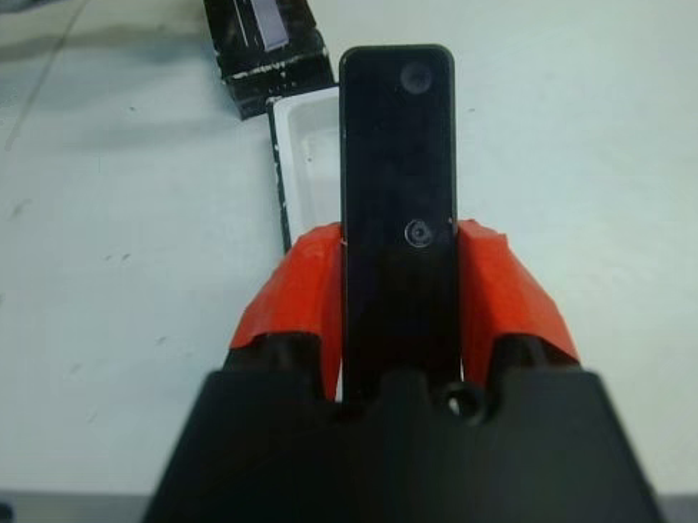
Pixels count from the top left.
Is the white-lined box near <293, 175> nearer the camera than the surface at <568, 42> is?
Yes

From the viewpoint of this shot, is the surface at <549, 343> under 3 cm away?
No

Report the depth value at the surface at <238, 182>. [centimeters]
21.5

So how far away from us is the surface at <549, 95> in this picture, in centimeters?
20.5

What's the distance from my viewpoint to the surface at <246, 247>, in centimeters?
19.7

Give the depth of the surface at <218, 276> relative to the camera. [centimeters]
19.3

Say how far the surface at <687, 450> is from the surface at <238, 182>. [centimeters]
21.2

